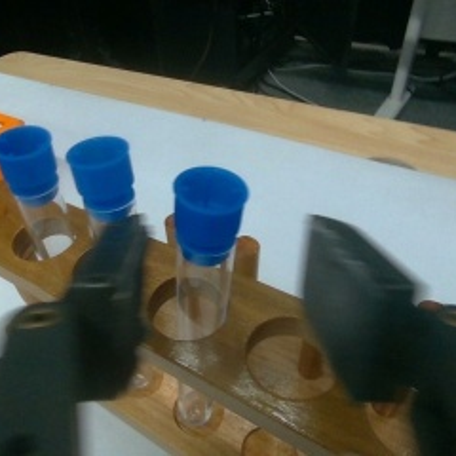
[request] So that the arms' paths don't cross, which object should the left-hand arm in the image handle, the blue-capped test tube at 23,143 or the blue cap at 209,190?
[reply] the blue-capped test tube
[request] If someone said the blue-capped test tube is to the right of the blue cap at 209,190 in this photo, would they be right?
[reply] no
